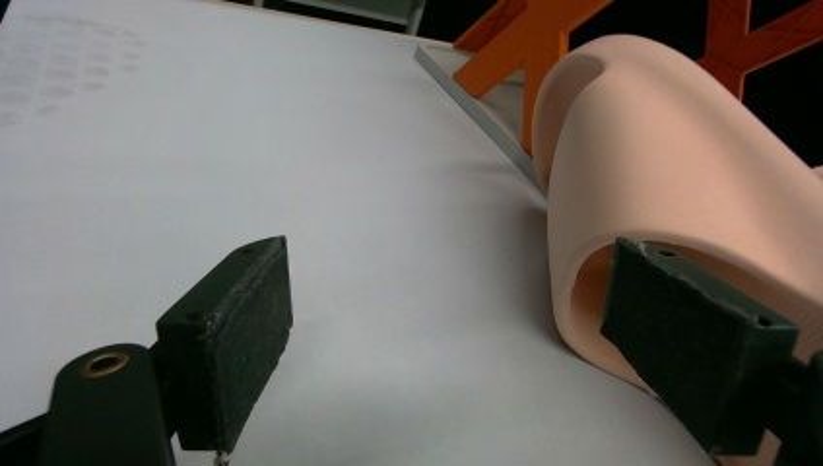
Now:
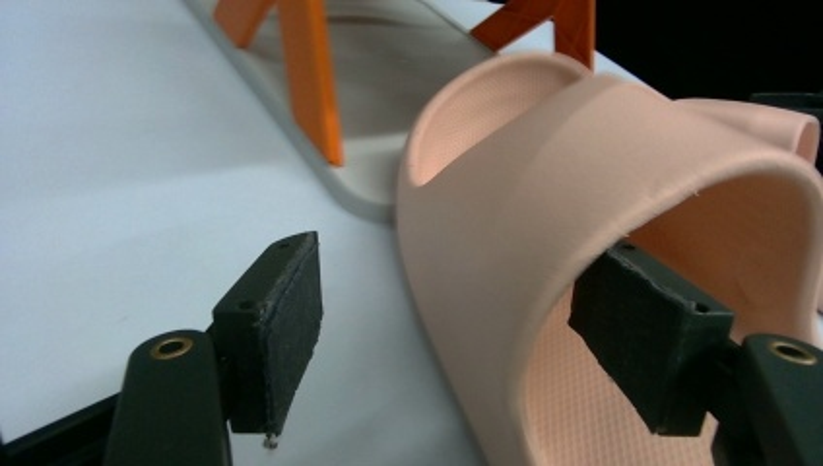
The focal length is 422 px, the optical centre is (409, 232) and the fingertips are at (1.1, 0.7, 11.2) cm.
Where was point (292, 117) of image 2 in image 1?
[521, 148]
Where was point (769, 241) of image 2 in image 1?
out of view
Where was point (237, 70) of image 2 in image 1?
[469, 114]
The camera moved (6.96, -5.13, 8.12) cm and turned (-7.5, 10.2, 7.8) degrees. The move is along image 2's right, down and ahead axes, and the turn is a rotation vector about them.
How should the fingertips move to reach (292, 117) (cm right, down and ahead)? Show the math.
Same point in image 1: (521, 148)
Lens distortion: small
With the camera's turn undone = (521, 148) rotated by (7.5, -10.2, -7.8) degrees = (430, 82)
Parallax in x = 430 - 292 = 138 px
Pixels from centre = 430 - 409 = 21 px
Depth = (focal length * move right - pixels from centre * move ahead) / parallax = (422 * 6.96 - 21 * 8.12) / 138 = (2937.12 - 170.52) / 138 = 2766.6 / 138 = 20.0 cm
Right of the camera = (x - centre x) * depth / focal length = (292 - 409) * 20.0 / 422 = -5.5 cm
Down from the camera = (y - centre y) * depth / focal length = (117 - 232) * 20.0 / 422 = -5.5 cm
From the fingertips = (right, down, depth) - fingertips = (-5.5, -5.5, 20.0) - (1.1, 0.7, 11.2) = (-6.6, -6.2, 8.8) cm
Is that point where the fingertips would close? no
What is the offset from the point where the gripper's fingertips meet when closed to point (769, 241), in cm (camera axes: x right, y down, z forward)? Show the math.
Same point in image 1: out of view, so can't triangulate
Depth: about 12.5 cm
Right of the camera = (x - centre x) * depth / focal length = (769 - 409) * 12.5 / 422 = 10.7 cm
Down from the camera = (y - centre y) * depth / focal length = (241 - 232) * 12.5 / 422 = 0.3 cm
From the fingertips = (right, down, depth) - fingertips = (10.7, 0.3, 12.5) - (1.1, 0.7, 11.2) = (9.6, -0.4, 1.3) cm
Is that point where the fingertips would close? no
